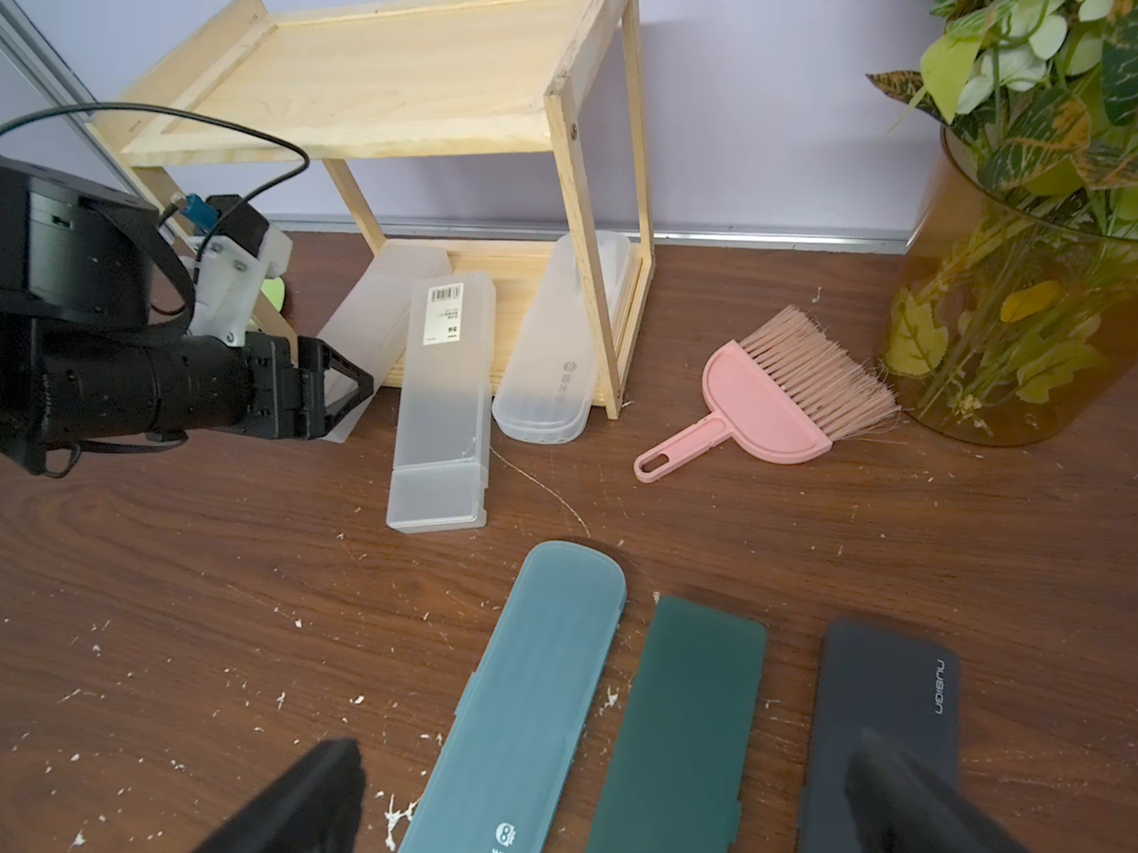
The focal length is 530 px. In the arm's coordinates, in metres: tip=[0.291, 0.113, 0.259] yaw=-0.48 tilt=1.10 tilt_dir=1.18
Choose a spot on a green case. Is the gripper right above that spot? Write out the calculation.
Green case: pixel (667, 807)
Going straight down, the gripper lands at: (657, 843)
Error right in the picture ≈ 0.006 m
Error up in the picture ≈ 0.015 m
Picture right, in the arm's axes = (cos(yaw), sin(yaw)) = (cos(-0.48), sin(-0.48)) = (0.887, -0.462)
Picture up, in the arm's axes = (-sin(yaw), cos(yaw)) = (0.462, 0.887)
Move = error right × picture right + error up × picture up = 0.006 × (0.887, -0.462) + 0.015 × (0.462, 0.887) = (0.012, 0.011) m
Target = tip + move = (0.291, 0.113) + (0.012, 0.011) = (0.303, 0.124) m
Distance to move = √(0.012² + 0.011²) = 0.016 m
Lined up (within 0.02 m)? 0.016 < 0.02, so yes
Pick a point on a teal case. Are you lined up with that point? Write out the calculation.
Teal case: pixel (469, 852)
Going straight down, the gripper lands at: (657, 843)
Error right in the picture ≈ -0.105 m
Error up in the picture ≈ -0.005 m
Picture right, in the arm's axes = (cos(yaw), sin(yaw)) = (cos(-0.48), sin(-0.48)) = (0.887, -0.462)
Picture up, in the arm's axes = (-sin(yaw), cos(yaw)) = (0.462, 0.887)
Move = error right × picture right + error up × picture up = -0.105 × (0.887, -0.462) + (-0.005) × (0.462, 0.887) = (-0.095, 0.044) m
Target = tip + move = (0.291, 0.113) + (-0.095, 0.044) = (0.196, 0.157) m
Distance to move = √((-0.095)² + 0.044²) = 0.105 m
Lined up (within 0.02 m)? 0.105 ≥ 0.02, so no
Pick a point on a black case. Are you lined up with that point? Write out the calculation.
Black case: pixel (886, 686)
Going straight down, the gripper lands at: (657, 843)
Error right in the picture ≈ 0.131 m
Error up in the picture ≈ 0.069 m
Picture right, in the arm's axes = (cos(yaw), sin(yaw)) = (cos(-0.48), sin(-0.48)) = (0.887, -0.462)
Picture up, in the arm's axes = (-sin(yaw), cos(yaw)) = (0.462, 0.887)
Move = error right × picture right + error up × picture up = 0.131 × (0.887, -0.462) + 0.069 × (0.462, 0.887) = (0.148, 0.001) m
Target = tip + move = (0.291, 0.113) + (0.148, 0.001) = (0.439, 0.114) m
Distance to move = √(0.148² + 0.001²) = 0.148 m
Lined up (within 0.02 m)? 0.148 ≥ 0.02, so no
